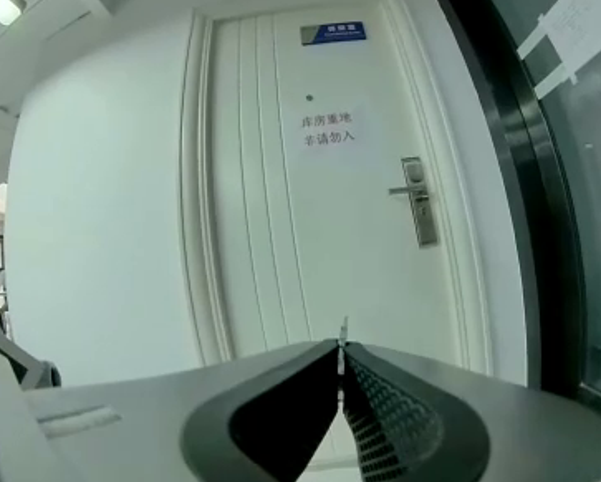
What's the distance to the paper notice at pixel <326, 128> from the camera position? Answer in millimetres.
884 mm.
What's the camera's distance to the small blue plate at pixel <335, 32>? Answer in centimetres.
90.0 cm.
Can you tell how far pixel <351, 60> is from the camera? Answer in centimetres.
88.1 cm.
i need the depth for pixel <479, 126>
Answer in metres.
0.758 m.
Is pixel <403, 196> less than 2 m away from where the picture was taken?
Yes.
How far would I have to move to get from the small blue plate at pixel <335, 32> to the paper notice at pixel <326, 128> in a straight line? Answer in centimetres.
50.7 cm.
